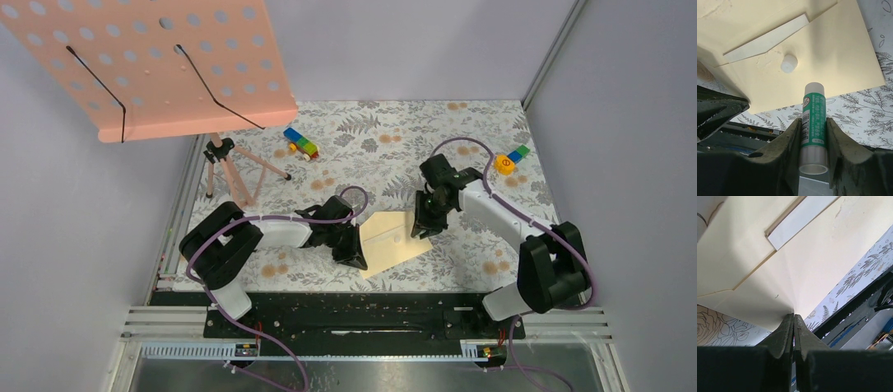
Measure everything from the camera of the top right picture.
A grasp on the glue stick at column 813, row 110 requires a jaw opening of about 17 millimetres.
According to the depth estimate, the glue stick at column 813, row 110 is 133 millimetres from the camera.
